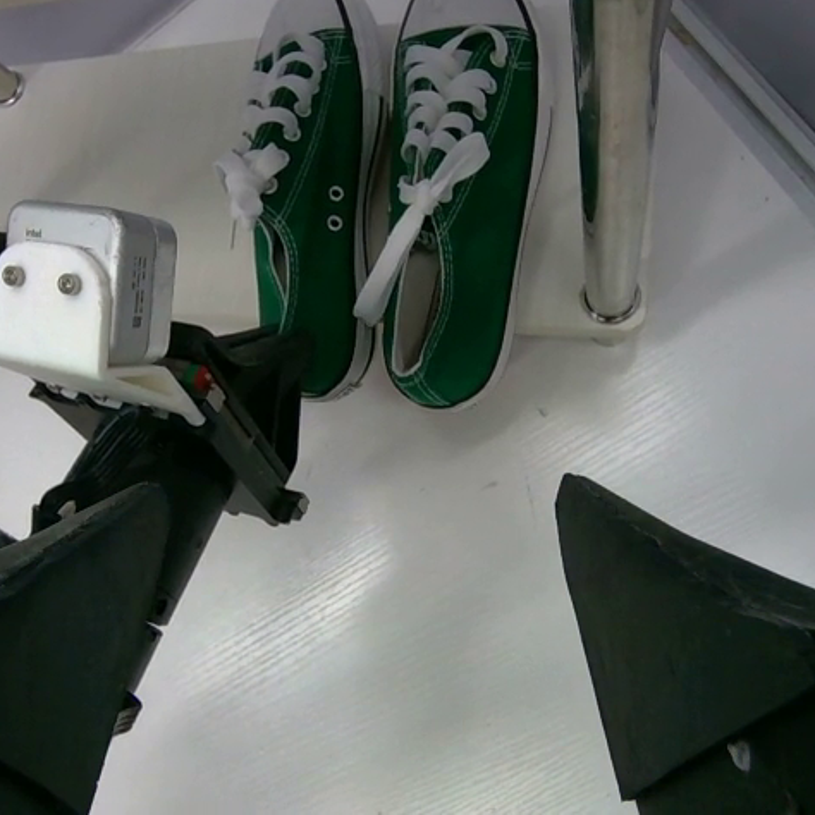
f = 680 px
Would the gripper still be short of the green sneaker at (x=298, y=177) after advancing 140 millimetres in the direction it points?
Answer: Yes
left/right distance from the fingertips to the shiny post at (x=618, y=24)
Use a full sentence.
Answer: The side-to-side move that centers the gripper on the shiny post at (x=618, y=24) is 62 millimetres to the right.
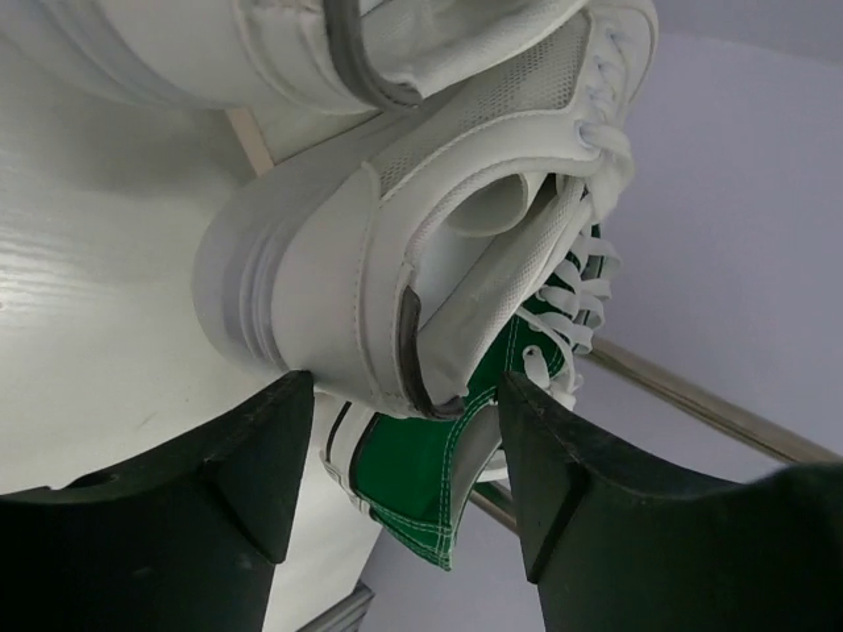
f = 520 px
left/right distance from the fingertips to the white sneaker at (x=323, y=55)
Use a full sentence.
Answer: The side-to-side move that centers the gripper on the white sneaker at (x=323, y=55) is 7 millimetres to the left.
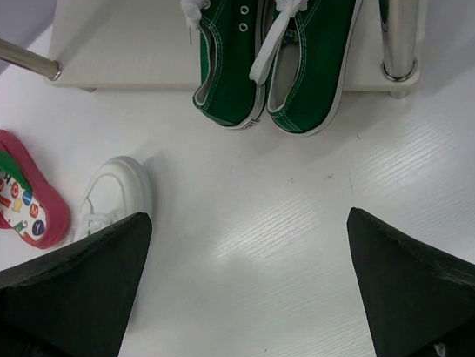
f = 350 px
left/right distance from the fingertips to the white sneaker at (x=120, y=192)
Use a full sentence.
Answer: The side-to-side move that centers the gripper on the white sneaker at (x=120, y=192) is 190 millimetres to the left.
